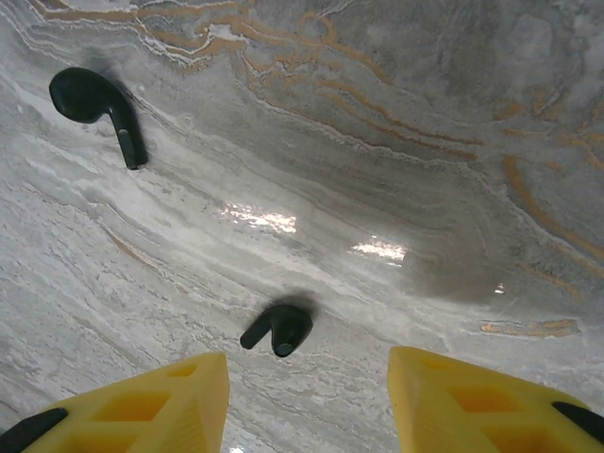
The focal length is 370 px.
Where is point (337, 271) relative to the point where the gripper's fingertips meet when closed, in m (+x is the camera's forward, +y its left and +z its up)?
(0.021, -0.010, 0.022)

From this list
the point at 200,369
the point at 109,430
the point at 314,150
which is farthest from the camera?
the point at 314,150

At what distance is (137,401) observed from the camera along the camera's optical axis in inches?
2.81

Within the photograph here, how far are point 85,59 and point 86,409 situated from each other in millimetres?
99

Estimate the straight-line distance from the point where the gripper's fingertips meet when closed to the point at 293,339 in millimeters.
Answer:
25

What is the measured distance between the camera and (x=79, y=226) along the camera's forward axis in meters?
0.143

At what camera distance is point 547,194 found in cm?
8.8

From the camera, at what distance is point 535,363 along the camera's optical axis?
107 millimetres

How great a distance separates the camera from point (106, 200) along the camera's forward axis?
0.133 meters

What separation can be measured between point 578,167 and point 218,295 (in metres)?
0.114

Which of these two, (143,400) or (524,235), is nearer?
(143,400)

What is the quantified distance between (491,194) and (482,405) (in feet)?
0.161

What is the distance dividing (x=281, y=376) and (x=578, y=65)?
0.428 feet

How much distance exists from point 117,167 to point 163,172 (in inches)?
0.74

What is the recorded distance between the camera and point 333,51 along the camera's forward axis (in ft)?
0.293

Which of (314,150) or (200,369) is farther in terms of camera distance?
(314,150)

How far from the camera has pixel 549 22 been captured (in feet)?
0.245

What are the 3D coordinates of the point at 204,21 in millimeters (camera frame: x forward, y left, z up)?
(96, 26, 54)

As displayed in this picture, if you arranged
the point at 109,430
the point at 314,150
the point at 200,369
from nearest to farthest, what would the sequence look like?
the point at 109,430
the point at 200,369
the point at 314,150

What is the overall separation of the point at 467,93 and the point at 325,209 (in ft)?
0.153

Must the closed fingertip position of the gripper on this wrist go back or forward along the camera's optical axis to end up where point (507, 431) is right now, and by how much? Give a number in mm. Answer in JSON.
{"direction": "back", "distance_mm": 36}

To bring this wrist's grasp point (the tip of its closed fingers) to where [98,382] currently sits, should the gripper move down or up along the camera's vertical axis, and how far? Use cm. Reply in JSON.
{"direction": "down", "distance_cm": 4.4}

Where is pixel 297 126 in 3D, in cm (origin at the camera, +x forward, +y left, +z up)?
(10.0, 0.2, 2.7)

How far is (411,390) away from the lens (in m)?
0.075

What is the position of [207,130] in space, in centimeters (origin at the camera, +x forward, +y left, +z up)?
(10.9, 2.8, 2.8)

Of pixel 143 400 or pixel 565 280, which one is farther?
pixel 565 280

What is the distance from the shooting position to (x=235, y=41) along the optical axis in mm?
95
